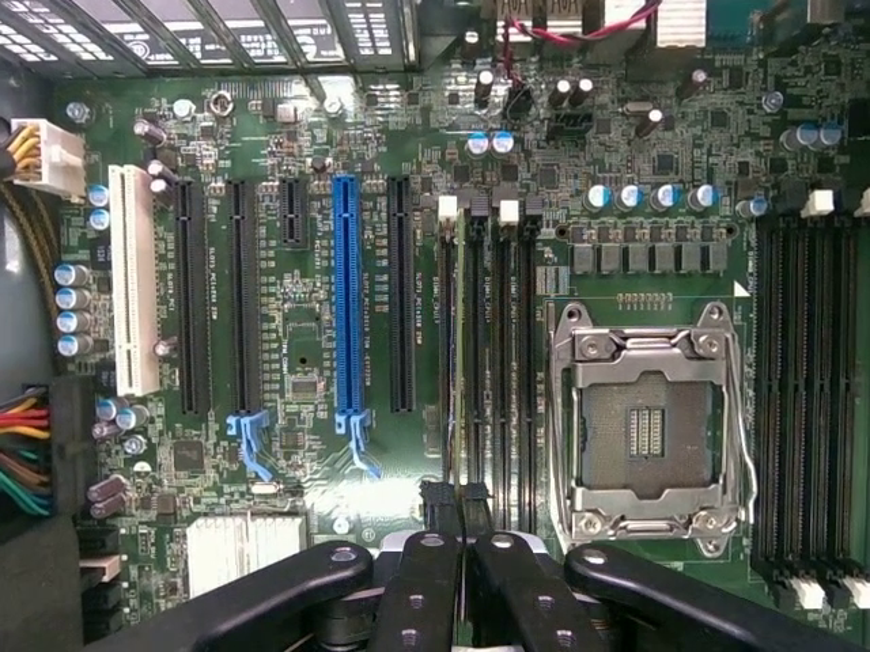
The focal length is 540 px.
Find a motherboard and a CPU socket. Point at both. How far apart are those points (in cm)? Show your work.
Motherboard: pixel (563, 284), depth ≈ 21.0 cm
CPU socket: pixel (647, 451), depth ≈ 21.1 cm
Gap in the image plane ≈ 7.4 cm
Depth gap = 21.1 − 21.0 = 0.1 cm
Total distance = √(gap in the image plane² + depth gap²) = √(7.4² + 0.1²) = 7.4 cm
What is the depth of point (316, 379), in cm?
21.3
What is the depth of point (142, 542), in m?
0.216
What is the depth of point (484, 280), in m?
0.210
